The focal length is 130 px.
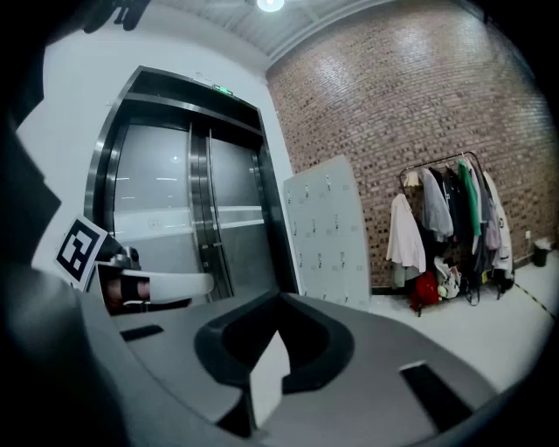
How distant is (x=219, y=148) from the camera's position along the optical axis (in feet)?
4.831

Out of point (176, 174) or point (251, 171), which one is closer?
point (176, 174)

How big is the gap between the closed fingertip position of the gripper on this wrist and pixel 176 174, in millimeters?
1484

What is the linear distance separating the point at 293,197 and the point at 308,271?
1021 mm

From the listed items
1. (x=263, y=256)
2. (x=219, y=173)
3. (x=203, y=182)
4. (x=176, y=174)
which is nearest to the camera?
(x=176, y=174)

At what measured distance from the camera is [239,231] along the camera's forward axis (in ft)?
4.894

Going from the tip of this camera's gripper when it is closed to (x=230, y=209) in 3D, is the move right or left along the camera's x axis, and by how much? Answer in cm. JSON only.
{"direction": "left", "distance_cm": 55.8}

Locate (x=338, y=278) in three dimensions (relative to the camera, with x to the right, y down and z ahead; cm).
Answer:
(70.8, 69.6, 144.2)

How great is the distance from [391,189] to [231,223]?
1967 millimetres

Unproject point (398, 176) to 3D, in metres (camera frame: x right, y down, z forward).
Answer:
(1.447, -0.541, 1.239)

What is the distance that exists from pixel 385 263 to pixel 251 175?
7.160 ft

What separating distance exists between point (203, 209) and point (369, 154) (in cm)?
210.3

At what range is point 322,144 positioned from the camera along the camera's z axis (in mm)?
1849

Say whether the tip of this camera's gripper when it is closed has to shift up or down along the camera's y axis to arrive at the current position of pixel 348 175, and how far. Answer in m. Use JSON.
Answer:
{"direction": "up", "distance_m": 0.552}

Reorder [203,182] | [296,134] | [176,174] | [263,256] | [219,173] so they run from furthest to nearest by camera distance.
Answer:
1. [296,134]
2. [263,256]
3. [219,173]
4. [203,182]
5. [176,174]

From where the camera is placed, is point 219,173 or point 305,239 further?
point 305,239

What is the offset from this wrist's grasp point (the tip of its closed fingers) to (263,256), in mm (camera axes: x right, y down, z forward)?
(-204, 400, 1564)

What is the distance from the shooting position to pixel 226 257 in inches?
51.36

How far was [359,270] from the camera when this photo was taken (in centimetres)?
128.1

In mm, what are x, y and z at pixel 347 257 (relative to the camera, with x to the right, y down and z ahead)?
(760, 404, 1366)

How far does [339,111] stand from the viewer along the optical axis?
1.589 meters

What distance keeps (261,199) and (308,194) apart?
66.3cm

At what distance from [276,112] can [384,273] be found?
11.564ft

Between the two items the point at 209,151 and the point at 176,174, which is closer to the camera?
the point at 176,174

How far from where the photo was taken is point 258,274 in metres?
1.552

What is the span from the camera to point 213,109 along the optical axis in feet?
4.528

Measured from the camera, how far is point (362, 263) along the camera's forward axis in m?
1.260
